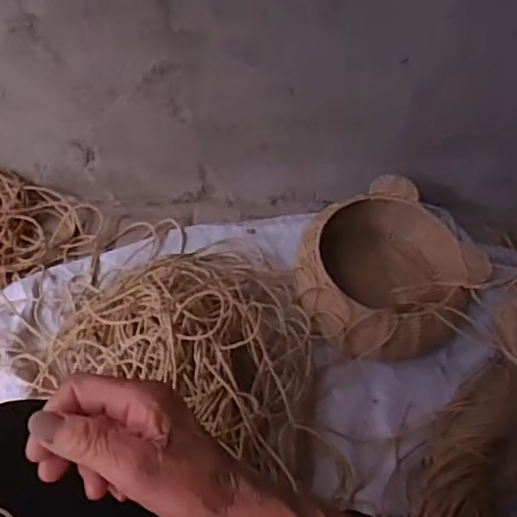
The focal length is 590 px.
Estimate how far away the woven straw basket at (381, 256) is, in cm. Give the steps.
Edges: (321, 211), (450, 338)
True span ~ 33.2 cm
Apparent span = sqrt((450 - 321)**2 + (338 - 211)**2) = 181 px
Depth = focal length * true span / apparent span = 590 * 33.2 / 181 = 108.2 cm
